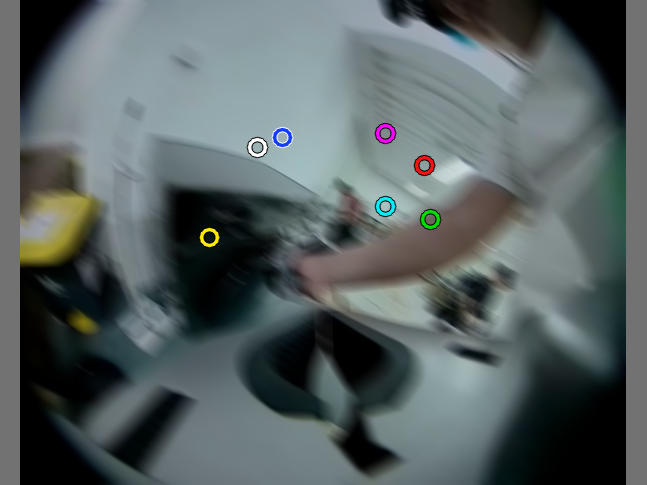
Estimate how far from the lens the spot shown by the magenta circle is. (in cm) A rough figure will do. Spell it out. Two hundred sixty-three centimetres.
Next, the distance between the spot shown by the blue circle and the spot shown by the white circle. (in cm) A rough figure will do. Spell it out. Twenty-seven centimetres.
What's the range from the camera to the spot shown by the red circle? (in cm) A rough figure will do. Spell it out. Two hundred seventy-eight centimetres.
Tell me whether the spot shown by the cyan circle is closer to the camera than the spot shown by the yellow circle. No.
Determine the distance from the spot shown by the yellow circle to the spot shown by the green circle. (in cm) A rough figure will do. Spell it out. Thirty-eight centimetres.
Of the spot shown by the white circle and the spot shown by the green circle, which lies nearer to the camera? The spot shown by the green circle.
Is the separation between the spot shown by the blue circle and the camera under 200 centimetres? Yes.
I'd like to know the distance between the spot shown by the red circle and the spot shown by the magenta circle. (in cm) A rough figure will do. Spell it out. One hundred twenty-one centimetres.
